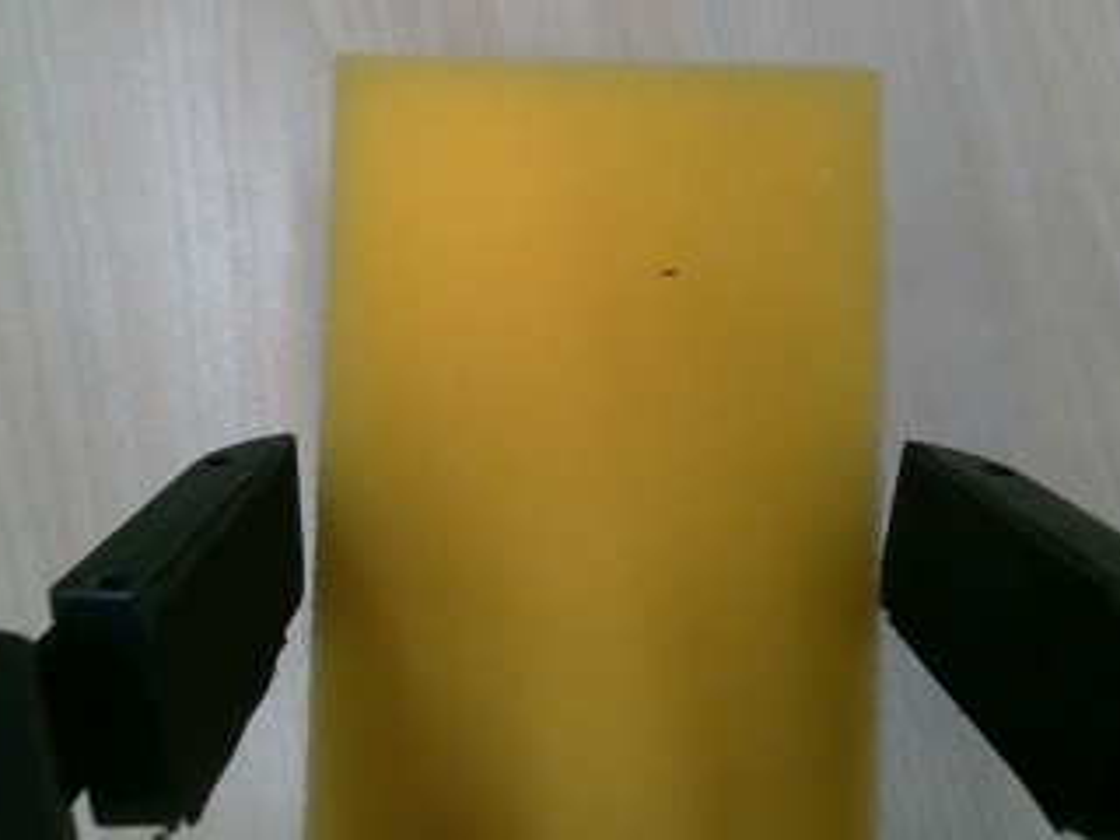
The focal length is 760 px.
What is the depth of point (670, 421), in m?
0.090
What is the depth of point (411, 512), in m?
0.091
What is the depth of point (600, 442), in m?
0.090
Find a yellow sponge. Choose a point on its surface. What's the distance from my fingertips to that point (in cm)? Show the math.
Where the fingertips would meet: at (576, 478), depth ~ 11.2 cm
Yellow sponge: at (593, 638), depth ~ 8.9 cm
Ahead = object depth - fingertip depth = 8.9 - 11.2 = -2.3 cm
Right of the fingertips ~ 0.0 cm
Down from the fingertips ~ 1.7 cm
Straight-line distance = sqrt(ahead**2 + right**2 + down**2) = sqrt((-2.3)**2 + 0.0**2 + 1.7**2) = 2.9 cm
